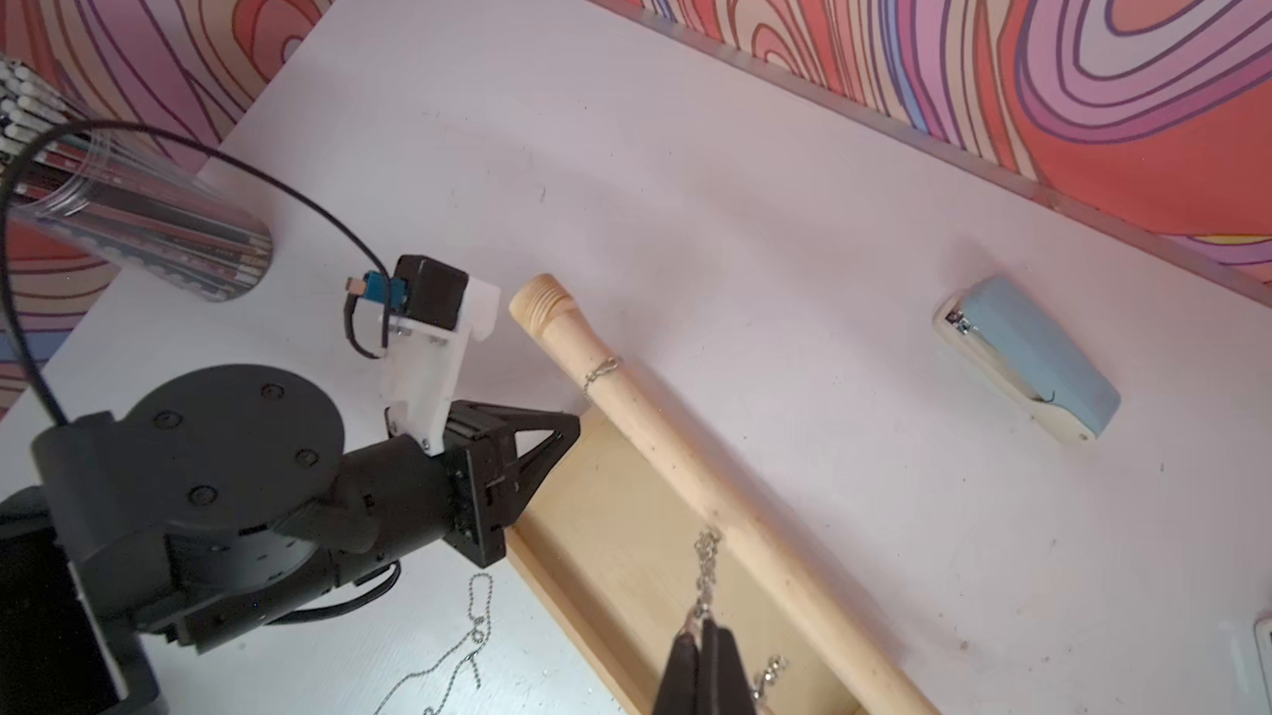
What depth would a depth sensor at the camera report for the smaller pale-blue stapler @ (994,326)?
approx. 0.416m
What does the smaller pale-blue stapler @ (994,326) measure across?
approx. 0.069m
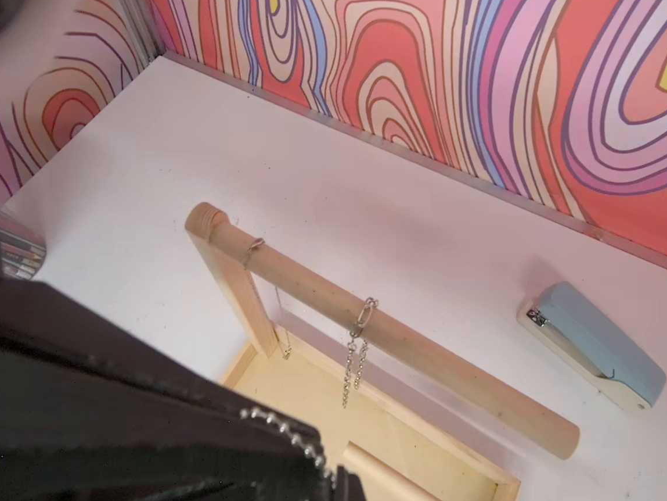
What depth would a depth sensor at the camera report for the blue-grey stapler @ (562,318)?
approx. 0.421m
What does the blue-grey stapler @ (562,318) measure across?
approx. 0.062m
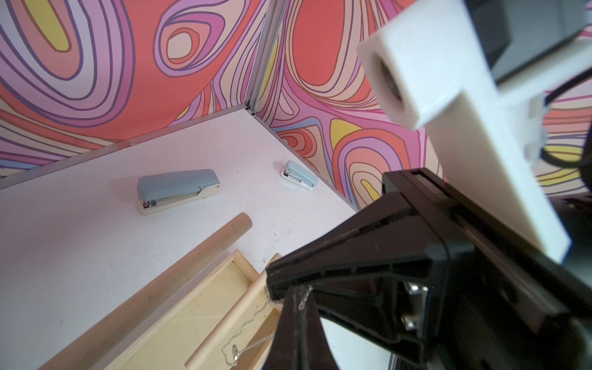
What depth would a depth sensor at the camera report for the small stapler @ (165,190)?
approx. 0.380m
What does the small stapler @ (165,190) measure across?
approx. 0.065m
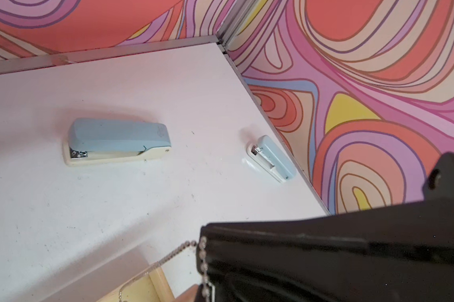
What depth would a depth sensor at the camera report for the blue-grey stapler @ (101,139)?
approx. 0.348m
